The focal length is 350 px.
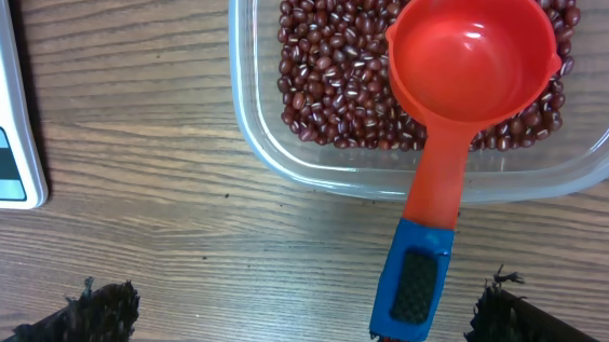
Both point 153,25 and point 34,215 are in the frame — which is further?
point 34,215

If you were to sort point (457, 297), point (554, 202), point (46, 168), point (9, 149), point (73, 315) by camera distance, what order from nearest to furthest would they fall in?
point (73, 315) → point (554, 202) → point (457, 297) → point (9, 149) → point (46, 168)

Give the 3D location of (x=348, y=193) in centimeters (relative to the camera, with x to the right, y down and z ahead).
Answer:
(1.9, 1.0, 15.1)

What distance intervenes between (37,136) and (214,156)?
0.141 m

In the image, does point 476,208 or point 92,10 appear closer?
point 476,208

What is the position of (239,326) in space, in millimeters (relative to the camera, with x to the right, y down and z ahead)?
(-48, 115, 258)

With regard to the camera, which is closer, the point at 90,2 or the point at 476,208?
the point at 476,208

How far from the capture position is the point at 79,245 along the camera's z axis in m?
0.273

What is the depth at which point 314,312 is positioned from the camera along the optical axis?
0.796ft

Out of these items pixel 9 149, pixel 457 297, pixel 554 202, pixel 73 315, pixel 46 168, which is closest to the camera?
pixel 73 315

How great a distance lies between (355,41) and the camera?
6.84 inches

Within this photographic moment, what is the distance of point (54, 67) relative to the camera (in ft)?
0.809

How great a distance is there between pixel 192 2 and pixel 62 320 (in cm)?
20.3

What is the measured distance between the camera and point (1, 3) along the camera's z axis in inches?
9.02

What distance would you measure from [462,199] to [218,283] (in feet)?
0.599

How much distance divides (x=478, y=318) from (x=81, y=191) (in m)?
0.273

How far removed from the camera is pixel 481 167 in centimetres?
20.3

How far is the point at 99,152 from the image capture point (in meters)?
0.253

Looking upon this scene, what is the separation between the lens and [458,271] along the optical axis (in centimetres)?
21.7

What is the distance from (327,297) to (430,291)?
4.72 inches

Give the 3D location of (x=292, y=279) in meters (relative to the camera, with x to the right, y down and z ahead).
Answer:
(-0.008, 0.075, 0.241)

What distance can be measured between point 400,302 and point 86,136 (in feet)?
0.784

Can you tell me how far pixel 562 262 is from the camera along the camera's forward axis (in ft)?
0.666
